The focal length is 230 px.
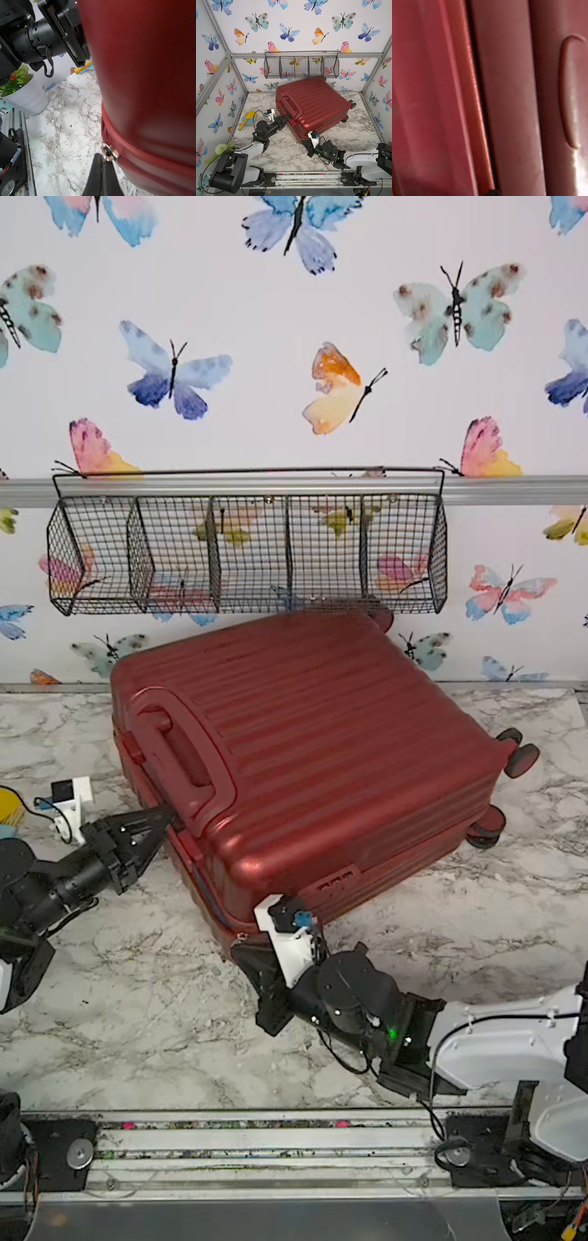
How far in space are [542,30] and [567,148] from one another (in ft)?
0.175

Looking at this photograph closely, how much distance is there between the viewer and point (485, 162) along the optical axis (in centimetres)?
9.7

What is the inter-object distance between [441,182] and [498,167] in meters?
0.034

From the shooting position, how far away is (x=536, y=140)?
0.109 meters

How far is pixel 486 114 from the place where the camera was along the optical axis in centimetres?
9.7

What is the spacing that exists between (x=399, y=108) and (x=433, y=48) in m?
0.021

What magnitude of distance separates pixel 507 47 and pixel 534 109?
3.0cm

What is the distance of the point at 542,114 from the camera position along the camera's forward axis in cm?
10.8

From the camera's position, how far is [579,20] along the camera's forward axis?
0.312ft

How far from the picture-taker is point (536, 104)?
10.3cm

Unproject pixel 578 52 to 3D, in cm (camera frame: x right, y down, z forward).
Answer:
(3.4, -1.8, 10.0)

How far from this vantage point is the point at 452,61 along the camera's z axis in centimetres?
6.8

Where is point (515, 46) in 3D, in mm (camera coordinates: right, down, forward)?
(9, -18, 87)

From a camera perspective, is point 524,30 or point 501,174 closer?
point 524,30

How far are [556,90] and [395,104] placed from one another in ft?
0.220

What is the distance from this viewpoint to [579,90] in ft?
0.345

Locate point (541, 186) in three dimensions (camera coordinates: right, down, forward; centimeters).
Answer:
(2.3, 3.8, 11.9)

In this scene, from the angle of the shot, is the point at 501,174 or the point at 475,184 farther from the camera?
the point at 501,174

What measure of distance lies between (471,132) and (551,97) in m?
0.038

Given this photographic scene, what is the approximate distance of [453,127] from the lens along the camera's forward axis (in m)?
0.075
